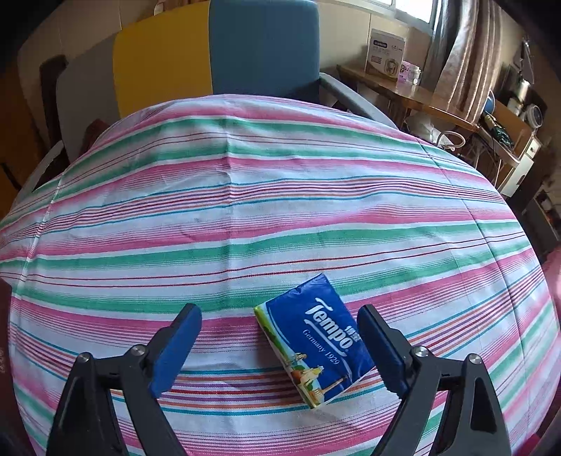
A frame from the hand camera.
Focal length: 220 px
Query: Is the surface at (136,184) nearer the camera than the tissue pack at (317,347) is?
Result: no
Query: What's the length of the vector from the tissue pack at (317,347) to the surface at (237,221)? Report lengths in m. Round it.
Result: My estimate is 0.13 m.
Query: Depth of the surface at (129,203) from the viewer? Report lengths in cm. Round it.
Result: Approximately 20 cm.
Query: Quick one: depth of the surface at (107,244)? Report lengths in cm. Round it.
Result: Maybe 18 cm.
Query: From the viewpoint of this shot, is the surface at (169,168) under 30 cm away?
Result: yes
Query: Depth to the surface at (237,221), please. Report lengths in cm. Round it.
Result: Roughly 19 cm.
